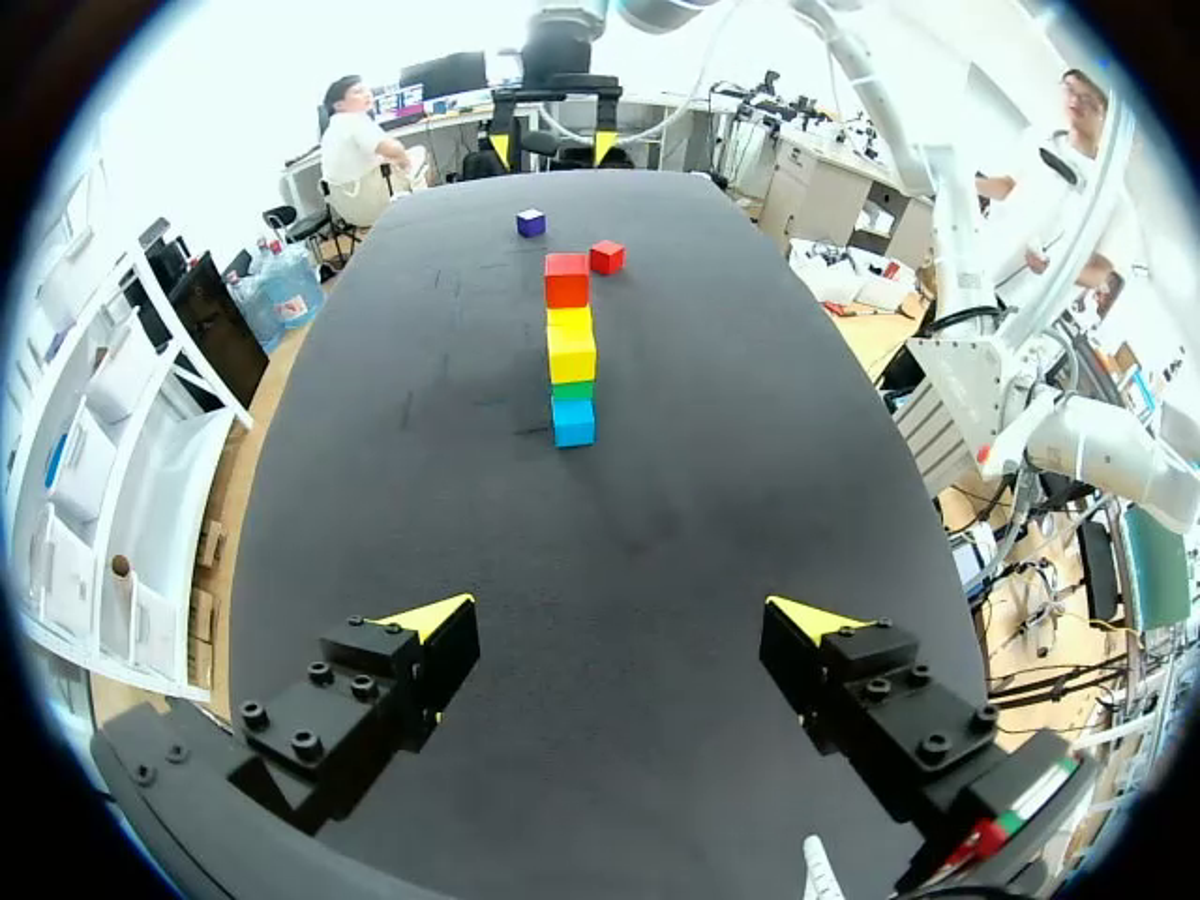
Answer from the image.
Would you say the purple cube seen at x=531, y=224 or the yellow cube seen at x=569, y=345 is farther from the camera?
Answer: The purple cube is further.
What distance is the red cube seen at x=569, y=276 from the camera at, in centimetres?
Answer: Depth: 25.0 cm.
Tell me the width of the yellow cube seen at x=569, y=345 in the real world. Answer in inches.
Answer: It measures about 1.2 in.
